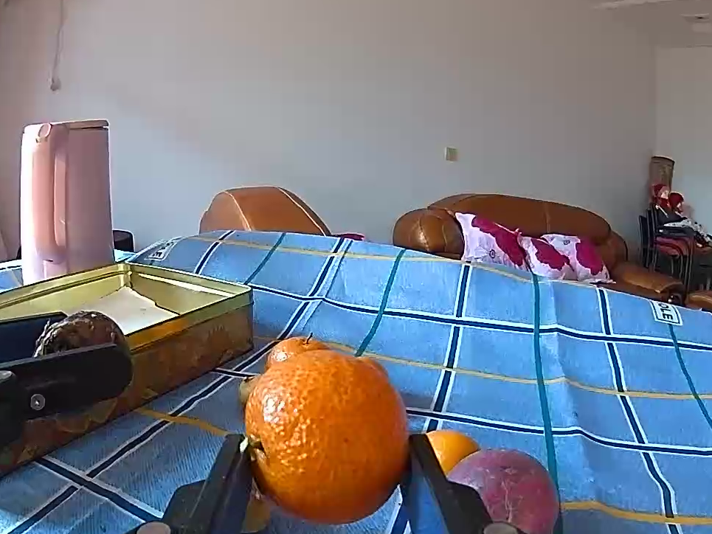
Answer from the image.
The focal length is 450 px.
Is the orange located at 323,419 more than 9 cm wide from edge to edge?
Answer: No.
in this photo, which way does the pink kettle located at 65,215 have to slide to end up at the orange located at 323,419: right or left?
Answer: Right.
To end up at the pink kettle located at 65,215, does the orange located at 323,419 have to move farther from the camera or closer to it?
Answer: Farther.
The cloth located at 696,445: which way does the orange located at 323,419 have to move to get there, right or left?
Answer: Right.
Does the pink kettle located at 65,215 need to move down or up in the image so that it reaches the cloth located at 696,445?
Answer: Down.
From the camera's point of view, does the pink kettle located at 65,215 need to move closer or farther to get to the cloth located at 696,445?
Answer: Closer.
Does the pink kettle located at 65,215 need to move down or up in the image so that it reaches the orange located at 323,419?
Answer: Down.
